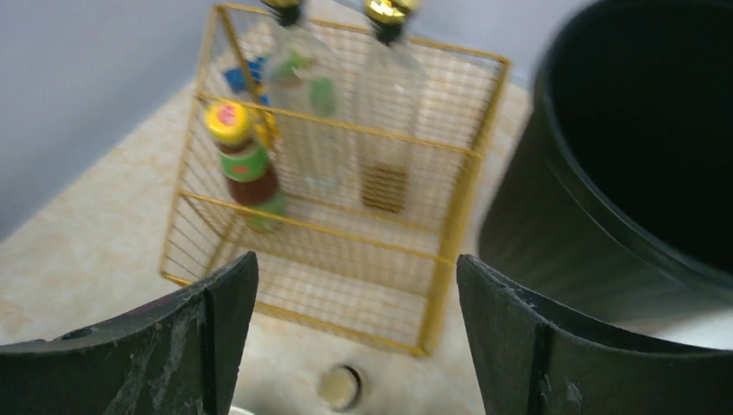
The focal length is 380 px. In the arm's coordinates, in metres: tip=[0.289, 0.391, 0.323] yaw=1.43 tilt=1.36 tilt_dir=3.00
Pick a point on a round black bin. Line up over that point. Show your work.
Round black bin: at (607, 231)
Spot straight below the gripper: (366, 358)
Offset right in the image ≈ 0.136 m
Offset up in the image ≈ 0.032 m
Image right, in the arm's axes = (cos(yaw), sin(yaw)) = (cos(1.43), sin(1.43)) = (0.140, 0.990)
Image up, in the arm's axes = (-sin(yaw), cos(yaw)) = (-0.990, 0.140)
Move = offset right · image right + offset up · image up = 0.136 · (0.140, 0.990) + 0.032 · (-0.990, 0.140) = (-0.013, 0.139) m
Goal = tip + move = (0.289, 0.391) + (-0.013, 0.139) = (0.276, 0.530) m
Distance to move = √((-0.013)² + 0.139²) = 0.140 m
Already lined up (within 0.02 m)? 0.140 ≥ 0.02, so no
